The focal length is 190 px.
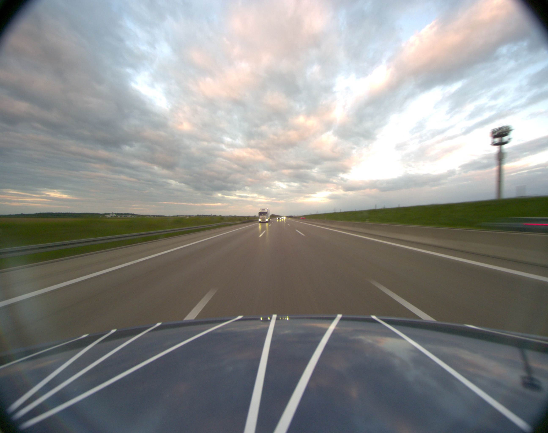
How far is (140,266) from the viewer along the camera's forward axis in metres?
6.87

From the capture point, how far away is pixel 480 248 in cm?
665

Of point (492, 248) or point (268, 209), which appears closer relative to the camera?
point (492, 248)

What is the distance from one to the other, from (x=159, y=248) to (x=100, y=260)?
282 centimetres

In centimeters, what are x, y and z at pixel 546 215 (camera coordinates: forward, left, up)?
(2156, -3037, 37)

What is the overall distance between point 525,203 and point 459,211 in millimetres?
7897

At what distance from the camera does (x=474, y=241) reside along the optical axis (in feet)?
22.5

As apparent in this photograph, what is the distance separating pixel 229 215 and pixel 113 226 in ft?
113

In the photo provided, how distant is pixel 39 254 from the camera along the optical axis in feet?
22.8

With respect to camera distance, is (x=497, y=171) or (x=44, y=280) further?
(x=497, y=171)

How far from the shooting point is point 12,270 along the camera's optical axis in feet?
21.2

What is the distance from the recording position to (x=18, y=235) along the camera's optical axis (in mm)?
8928

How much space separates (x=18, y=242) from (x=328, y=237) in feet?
54.4

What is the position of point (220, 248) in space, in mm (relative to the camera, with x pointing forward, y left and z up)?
(10372, 2957, -1623)

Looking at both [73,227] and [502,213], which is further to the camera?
[502,213]

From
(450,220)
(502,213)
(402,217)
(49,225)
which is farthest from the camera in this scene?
(402,217)

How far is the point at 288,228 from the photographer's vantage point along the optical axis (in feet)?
86.7

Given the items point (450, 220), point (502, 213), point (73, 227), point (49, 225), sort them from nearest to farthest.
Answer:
point (49, 225) → point (73, 227) → point (502, 213) → point (450, 220)

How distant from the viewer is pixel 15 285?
5246mm

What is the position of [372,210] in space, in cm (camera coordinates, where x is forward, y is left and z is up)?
(6800, -3442, 279)

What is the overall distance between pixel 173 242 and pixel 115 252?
157 inches

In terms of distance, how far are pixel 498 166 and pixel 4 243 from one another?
117 meters

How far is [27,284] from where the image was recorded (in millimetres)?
5320
